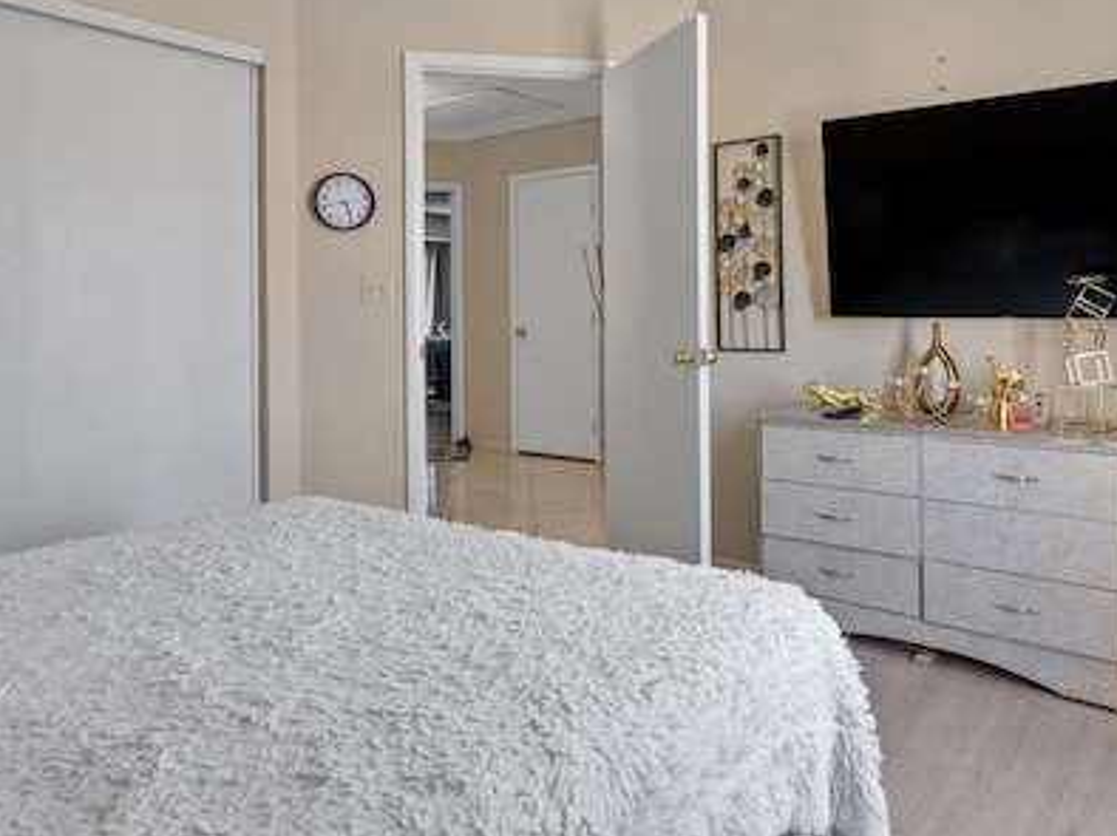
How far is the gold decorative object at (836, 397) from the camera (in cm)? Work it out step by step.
Opposite edges: (804, 395), (881, 406)
Real size ≈ 26.8 cm
Size in the image = √((881 − 804)² + (406 − 395)²) = 78 px
Focal length ≈ 830 px
Depth = focal length × real size / size in the image = 830 × 26.8 / 78 = 285.2 cm
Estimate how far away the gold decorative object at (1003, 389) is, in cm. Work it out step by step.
Opposite edges: (996, 357), (999, 432)
Real size ≈ 22.6 cm
Size in the image = √((999 − 996)² + (432 − 357)²) = 75 px
Depth = focal length × real size / size in the image = 830 × 22.6 / 75 = 250.1 cm
